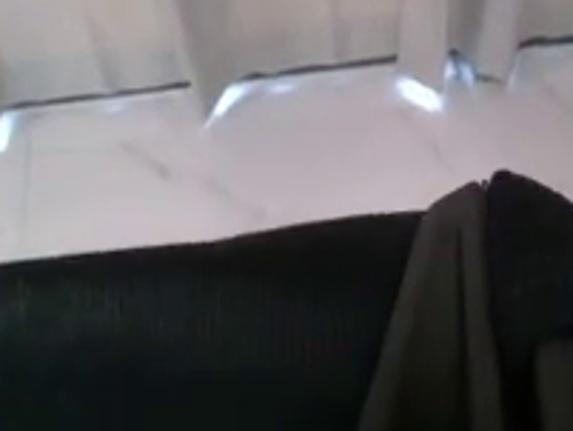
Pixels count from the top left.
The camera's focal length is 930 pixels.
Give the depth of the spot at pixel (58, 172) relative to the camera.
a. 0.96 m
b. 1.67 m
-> b. 1.67 m
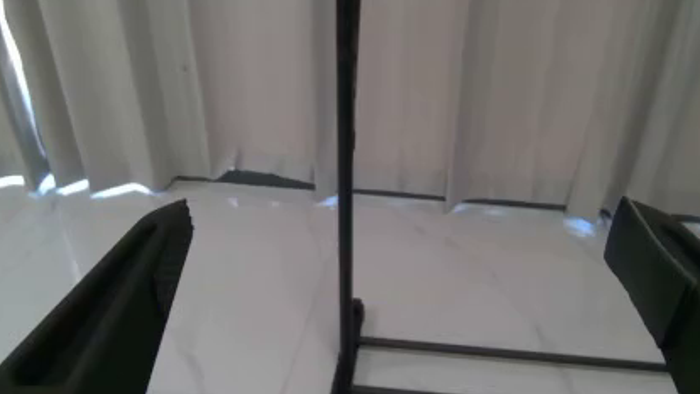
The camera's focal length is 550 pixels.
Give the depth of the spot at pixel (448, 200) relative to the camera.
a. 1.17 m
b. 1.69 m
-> b. 1.69 m
